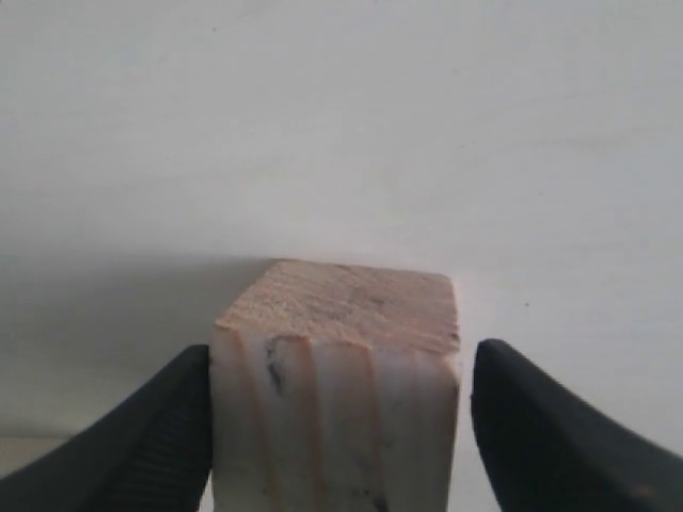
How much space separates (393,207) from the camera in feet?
0.473

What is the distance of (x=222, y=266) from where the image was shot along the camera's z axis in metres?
0.158

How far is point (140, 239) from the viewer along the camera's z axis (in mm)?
161

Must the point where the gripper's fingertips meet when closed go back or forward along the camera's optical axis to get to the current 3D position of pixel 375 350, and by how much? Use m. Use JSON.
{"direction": "back", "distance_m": 0.019}

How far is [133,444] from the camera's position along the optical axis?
77 mm

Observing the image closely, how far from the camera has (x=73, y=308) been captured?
0.171 m

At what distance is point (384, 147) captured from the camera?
5.55 inches

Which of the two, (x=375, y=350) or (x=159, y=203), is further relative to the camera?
(x=159, y=203)

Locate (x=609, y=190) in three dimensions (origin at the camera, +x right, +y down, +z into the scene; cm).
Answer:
(6.8, -1.1, 13.3)

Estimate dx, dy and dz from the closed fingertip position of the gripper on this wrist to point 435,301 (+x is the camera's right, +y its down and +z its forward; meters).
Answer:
(0.022, -0.018, 0.007)

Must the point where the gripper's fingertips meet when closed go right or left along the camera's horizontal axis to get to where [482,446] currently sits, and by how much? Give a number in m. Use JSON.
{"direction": "right", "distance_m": 0.029}

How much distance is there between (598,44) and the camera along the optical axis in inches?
4.96

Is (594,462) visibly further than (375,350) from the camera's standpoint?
No

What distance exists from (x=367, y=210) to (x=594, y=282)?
0.205 feet

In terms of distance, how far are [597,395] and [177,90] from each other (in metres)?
0.143

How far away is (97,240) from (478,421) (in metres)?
0.122

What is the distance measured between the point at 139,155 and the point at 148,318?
0.051 m

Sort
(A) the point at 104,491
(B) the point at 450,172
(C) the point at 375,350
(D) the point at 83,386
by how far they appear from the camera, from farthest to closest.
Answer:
(D) the point at 83,386
(B) the point at 450,172
(C) the point at 375,350
(A) the point at 104,491

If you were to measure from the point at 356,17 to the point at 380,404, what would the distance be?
9.4 cm

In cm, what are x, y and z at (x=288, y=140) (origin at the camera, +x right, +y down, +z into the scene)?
(-1.4, -2.6, 14.5)

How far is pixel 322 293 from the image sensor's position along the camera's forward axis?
0.127 meters

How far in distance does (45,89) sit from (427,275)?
123 millimetres

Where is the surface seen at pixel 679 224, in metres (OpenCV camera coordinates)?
(0.084, -0.003, 0.132)

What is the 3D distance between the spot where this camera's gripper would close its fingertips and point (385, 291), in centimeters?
2.5

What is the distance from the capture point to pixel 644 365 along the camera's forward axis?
5.57 inches

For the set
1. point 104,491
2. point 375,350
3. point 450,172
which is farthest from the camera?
point 450,172

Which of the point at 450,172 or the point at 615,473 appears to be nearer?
the point at 615,473
